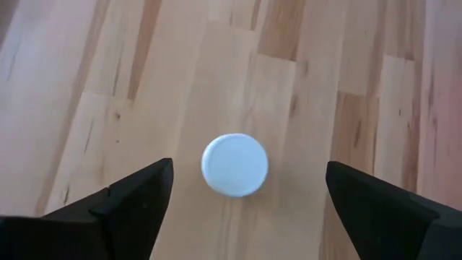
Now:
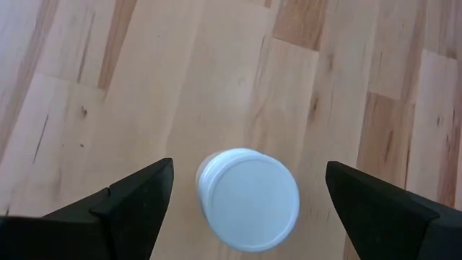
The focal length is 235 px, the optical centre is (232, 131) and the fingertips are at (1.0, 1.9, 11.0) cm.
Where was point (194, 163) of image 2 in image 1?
[199, 152]
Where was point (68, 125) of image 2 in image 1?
[107, 126]
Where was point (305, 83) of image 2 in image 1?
[285, 87]
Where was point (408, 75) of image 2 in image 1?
[372, 76]
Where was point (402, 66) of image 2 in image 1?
[366, 69]
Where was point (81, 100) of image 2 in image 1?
[115, 108]
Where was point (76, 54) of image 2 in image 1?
[111, 75]
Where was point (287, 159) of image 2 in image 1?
[273, 147]
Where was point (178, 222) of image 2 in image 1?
[189, 196]
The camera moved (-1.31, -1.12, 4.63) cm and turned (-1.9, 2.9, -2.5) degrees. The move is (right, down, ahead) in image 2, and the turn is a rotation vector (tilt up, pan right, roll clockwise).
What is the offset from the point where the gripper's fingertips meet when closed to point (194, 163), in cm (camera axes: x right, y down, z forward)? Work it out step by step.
Match in image 1: (199, 152)
Lens distortion: small
Corrected for the turn = (199, 152) rotated by (1.9, -2.9, 2.5) degrees = (186, 143)
Parallax in y = 143 − 163 = -20 px
Pixels from centre = 143 − 131 = 12 px
Depth = (focal length × move down − pixels from centre × move ahead) ÷ parallax = (235 × (-1.12) − 12 × 4.63) ÷ (-20) = (-263.2 − 55.56) ÷ (-20) = -318.76 ÷ (-20) = 15.9 cm
Right of the camera = (x − centre x) × depth ÷ focal length = (194 − 232) × 15.9 ÷ 235 = -2.6 cm
Down from the camera = (y − centre y) × depth ÷ focal length = (163 − 131) × 15.9 ÷ 235 = 2.2 cm
From the fingertips = (right, down, depth) − fingertips = (-2.6, 2.2, 15.9) − (1.0, 1.9, 11.0) = (-3.6, 0.3, 4.9) cm
Would the fingertips close on that exact spot? no
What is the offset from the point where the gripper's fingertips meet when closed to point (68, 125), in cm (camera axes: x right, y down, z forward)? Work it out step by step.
Match in image 1: (107, 126)
Lens distortion: small
Corrected for the turn = (107, 126) rotated by (1.9, -2.9, 2.5) degrees = (92, 112)
Parallax in x = 92 − 68 = 24 px
Pixels from centre = 92 − 232 = -140 px
Depth = (focal length × move right − pixels from centre × move ahead) ÷ parallax = (235 × (-1.31) − (-140) × 4.63) ÷ 24 = (-307.85 − (-648.2)) ÷ 24 = 340.35 ÷ 24 = 14.2 cm
Right of the camera ≈ -10.1 cm
Down from the camera ≈ -0.4 cm
From the fingertips = (right, down, depth) − fingertips = (-10.1, -0.4, 14.2) − (1.0, 1.9, 11.0) = (-11.1, -2.3, 3.2) cm
Would the fingertips close on that exact spot? no
